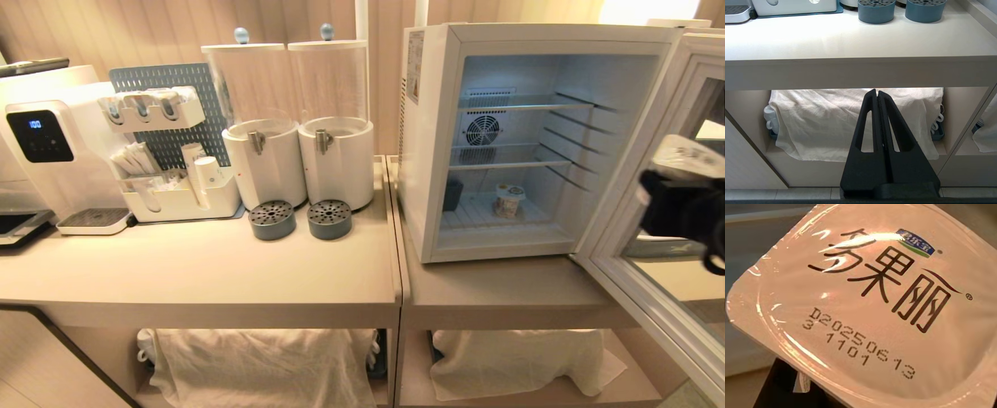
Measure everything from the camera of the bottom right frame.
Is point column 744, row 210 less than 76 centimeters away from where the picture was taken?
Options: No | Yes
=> Yes
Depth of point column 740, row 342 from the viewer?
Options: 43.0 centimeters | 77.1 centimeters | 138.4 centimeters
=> 43.0 centimeters
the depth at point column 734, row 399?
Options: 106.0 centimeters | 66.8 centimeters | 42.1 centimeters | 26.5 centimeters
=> 42.1 centimeters
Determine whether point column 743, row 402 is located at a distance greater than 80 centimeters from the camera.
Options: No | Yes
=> No
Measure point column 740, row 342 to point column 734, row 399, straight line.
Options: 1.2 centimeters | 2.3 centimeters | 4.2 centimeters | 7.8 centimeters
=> 7.8 centimeters
